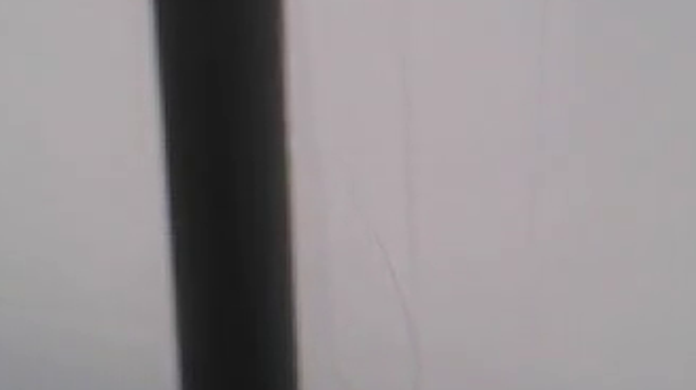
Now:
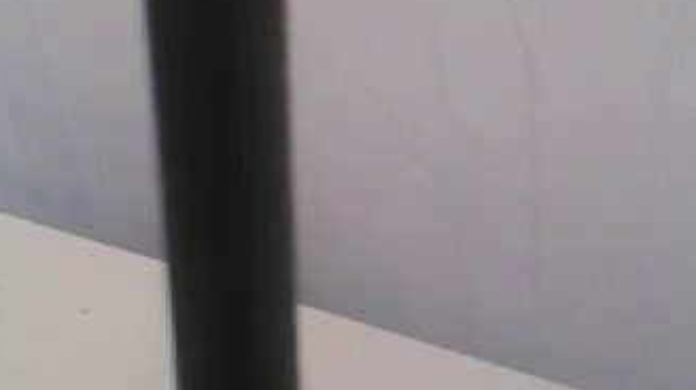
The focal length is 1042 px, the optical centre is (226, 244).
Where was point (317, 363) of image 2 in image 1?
out of view
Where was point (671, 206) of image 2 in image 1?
out of view
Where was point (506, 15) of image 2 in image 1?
[388, 282]
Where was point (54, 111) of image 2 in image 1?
out of view
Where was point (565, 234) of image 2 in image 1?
out of view
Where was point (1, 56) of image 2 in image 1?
out of view
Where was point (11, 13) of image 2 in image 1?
out of view
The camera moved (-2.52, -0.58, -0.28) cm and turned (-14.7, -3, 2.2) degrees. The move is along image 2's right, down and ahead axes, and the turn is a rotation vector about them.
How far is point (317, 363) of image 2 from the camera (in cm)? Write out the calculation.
Match in image 1: out of view, so can't triangulate
Depth: about 44.9 cm
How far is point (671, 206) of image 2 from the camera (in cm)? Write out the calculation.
Match in image 1: out of view, so can't triangulate
Depth: about 44.8 cm
